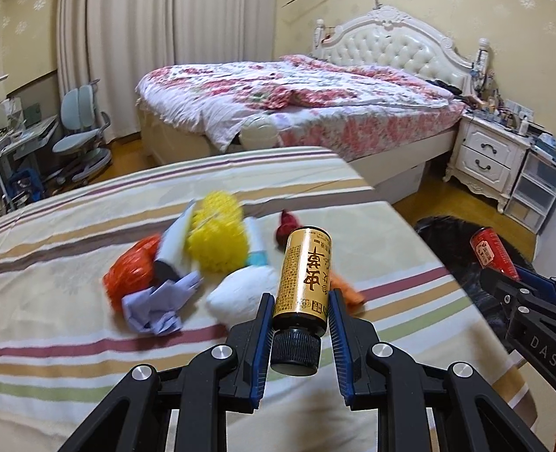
From the viewpoint of this photo, the spot at pixel 465,340 is 0.17 m away.
The range from the camera to the spot at pixel 285,41 is 2.82 m.
In this image, the depth of the spot at pixel 118,42 is roughly 1.76 m.
In the depth comparison of the spot at pixel 255,49 and the spot at pixel 136,83, the closer one is the spot at pixel 136,83.
Out of the spot at pixel 368,48 and the spot at pixel 459,195, the one further from the camera is the spot at pixel 368,48.
